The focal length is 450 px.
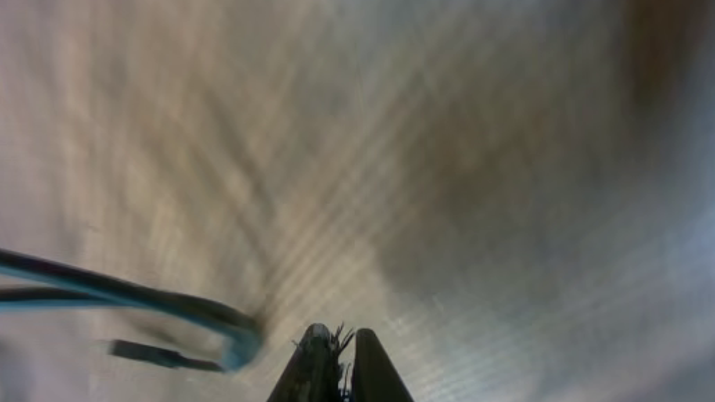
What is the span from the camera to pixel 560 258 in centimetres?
9.2

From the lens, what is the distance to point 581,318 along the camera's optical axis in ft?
0.323

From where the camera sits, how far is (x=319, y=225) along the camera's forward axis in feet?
0.399

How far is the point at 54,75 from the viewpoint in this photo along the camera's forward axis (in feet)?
0.462

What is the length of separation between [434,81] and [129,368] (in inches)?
11.91

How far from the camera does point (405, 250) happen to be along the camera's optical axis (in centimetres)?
11.2

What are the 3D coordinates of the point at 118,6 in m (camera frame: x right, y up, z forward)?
(-0.060, 0.049, 0.110)

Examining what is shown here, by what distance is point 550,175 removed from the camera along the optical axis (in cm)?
8.3

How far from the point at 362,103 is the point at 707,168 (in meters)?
0.060

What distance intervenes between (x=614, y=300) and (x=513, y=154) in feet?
0.123

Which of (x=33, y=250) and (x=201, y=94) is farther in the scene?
(x=33, y=250)

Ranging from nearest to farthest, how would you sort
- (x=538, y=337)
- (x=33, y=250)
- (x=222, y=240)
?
(x=538, y=337) → (x=222, y=240) → (x=33, y=250)

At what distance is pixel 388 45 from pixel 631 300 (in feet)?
0.226

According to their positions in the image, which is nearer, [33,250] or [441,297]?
[441,297]

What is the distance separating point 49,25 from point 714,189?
0.541 ft

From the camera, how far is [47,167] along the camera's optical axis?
0.181 m

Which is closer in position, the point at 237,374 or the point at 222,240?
the point at 222,240

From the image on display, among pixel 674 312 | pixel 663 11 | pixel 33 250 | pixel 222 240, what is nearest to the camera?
pixel 663 11

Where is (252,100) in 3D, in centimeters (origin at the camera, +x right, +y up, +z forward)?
(-2.5, 2.4, 10.6)

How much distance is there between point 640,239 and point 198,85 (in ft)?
0.337

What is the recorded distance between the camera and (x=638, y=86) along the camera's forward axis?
68 mm

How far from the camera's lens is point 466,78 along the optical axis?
7.9 cm

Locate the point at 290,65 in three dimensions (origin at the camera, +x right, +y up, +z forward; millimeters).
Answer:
(-14, 29, 96)
